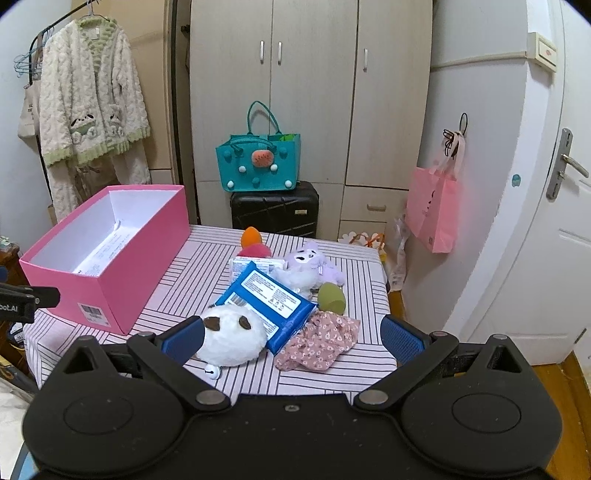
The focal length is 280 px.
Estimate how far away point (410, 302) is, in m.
1.23
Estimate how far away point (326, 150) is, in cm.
115.2
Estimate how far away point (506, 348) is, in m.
0.07
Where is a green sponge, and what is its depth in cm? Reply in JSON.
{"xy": [330, 298], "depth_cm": 38.4}
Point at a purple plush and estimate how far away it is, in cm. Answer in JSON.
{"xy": [306, 266], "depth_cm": 41.8}
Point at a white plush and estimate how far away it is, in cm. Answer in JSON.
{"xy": [232, 338], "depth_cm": 28.4}
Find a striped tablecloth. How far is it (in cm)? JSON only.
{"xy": [332, 380], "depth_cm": 30.8}
